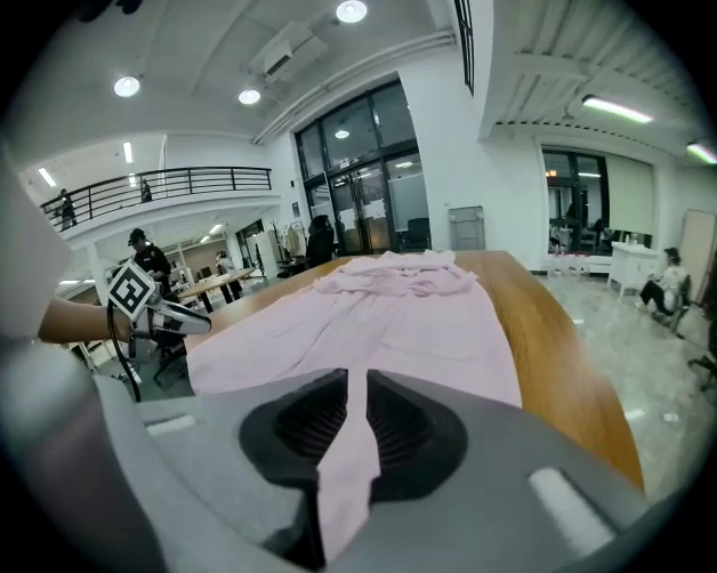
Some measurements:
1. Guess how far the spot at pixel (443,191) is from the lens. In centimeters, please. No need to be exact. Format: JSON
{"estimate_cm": 299}
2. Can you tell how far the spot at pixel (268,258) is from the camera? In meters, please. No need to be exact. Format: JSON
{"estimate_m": 5.67}
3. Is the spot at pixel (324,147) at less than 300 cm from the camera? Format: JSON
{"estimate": false}
